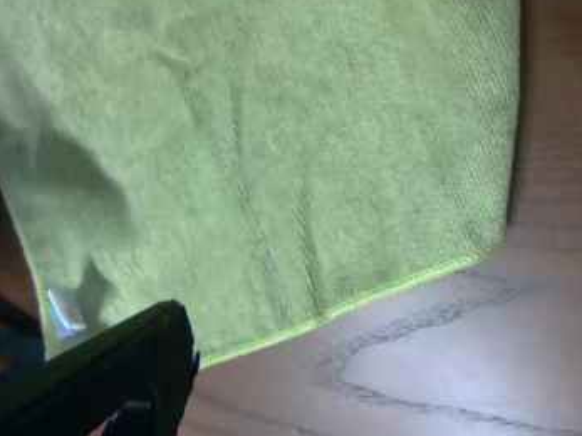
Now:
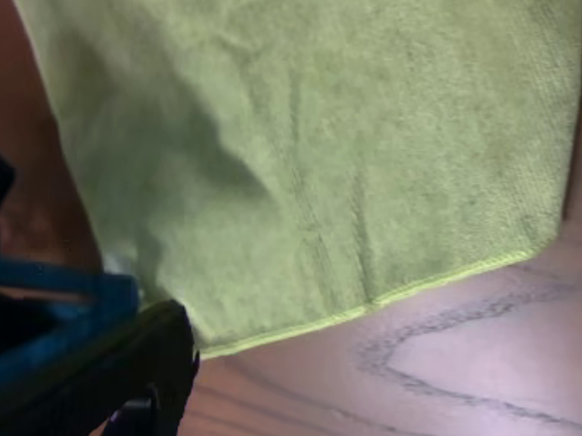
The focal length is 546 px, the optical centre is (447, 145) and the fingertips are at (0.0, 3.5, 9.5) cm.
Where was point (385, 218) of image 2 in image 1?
[332, 230]
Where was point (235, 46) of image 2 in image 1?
[174, 60]
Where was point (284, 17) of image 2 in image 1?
[223, 30]
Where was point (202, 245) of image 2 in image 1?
[145, 267]
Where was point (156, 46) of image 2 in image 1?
[91, 62]
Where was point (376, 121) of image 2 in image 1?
[320, 133]
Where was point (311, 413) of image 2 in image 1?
[265, 431]
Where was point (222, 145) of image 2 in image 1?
[163, 162]
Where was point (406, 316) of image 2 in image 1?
[357, 327]
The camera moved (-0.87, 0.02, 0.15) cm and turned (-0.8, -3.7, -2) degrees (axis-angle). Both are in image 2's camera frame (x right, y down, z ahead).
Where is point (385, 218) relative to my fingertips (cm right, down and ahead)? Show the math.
In image 1: (332, 230)
Lens distortion: small
Corrected for the turn = (332, 230) rotated by (0.8, 3.7, 2) degrees = (366, 218)
Parallax in x = 366 − 385 = -19 px
Pixels from centre = 366 − 447 = -81 px
Depth = (focal length × move right − pixels from centre × move ahead) / parallax = (546 × (-0.87) − (-81) × 0.15) / (-19) = (-475.02 − (-12.15)) / (-19) = -462.87 / (-19) = 24.4 cm
Right of the camera = (x − centre x) × depth / focal length = (385 − 447) × 24.4 / 546 = -2.8 cm
Down from the camera = (y − centre y) × depth / focal length = (218 − 145) × 24.4 / 546 = 3.3 cm
From the fingertips = (right, down, depth) − fingertips = (-2.8, 3.3, 24.4) − (0.0, 3.5, 9.5) = (-2.8, -0.2, 14.9) cm
Between the fingers? no
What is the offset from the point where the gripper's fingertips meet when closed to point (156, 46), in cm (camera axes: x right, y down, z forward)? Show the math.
In image 1: (91, 62)
Lens distortion: small, but the shift is too small to rely on once the turn is undone
Estimated depth ≈ 27.8 cm
Right of the camera ≈ -15.0 cm
Down from the camera ≈ -5.1 cm
From the fingertips = (right, down, depth) − fingertips = (-15.0, -5.1, 27.8) − (0.0, 3.5, 9.5) = (-15.0, -8.6, 18.3) cm
Between the fingers? no
